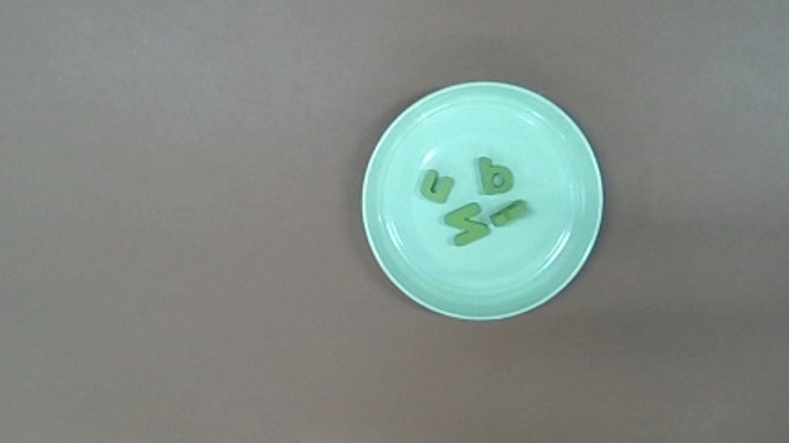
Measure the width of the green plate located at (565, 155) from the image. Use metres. Around 0.199m across.
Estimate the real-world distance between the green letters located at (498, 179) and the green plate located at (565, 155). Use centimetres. Close to 5.9cm.
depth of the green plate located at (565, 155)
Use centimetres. 59.3cm.
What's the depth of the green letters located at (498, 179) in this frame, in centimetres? Depth: 60.6cm.
